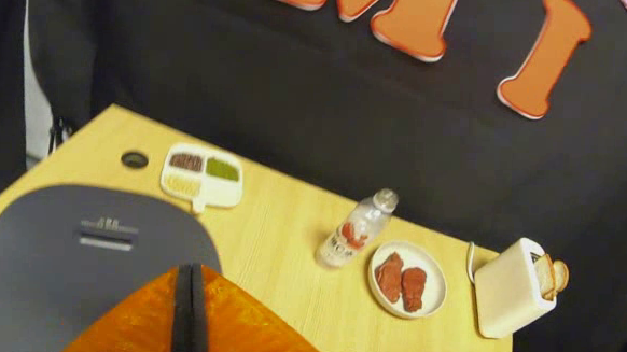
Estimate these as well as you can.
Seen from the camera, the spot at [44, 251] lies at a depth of 243 millimeters.
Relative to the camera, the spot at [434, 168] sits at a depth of 715 millimeters.
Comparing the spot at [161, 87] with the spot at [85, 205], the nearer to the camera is the spot at [85, 205].
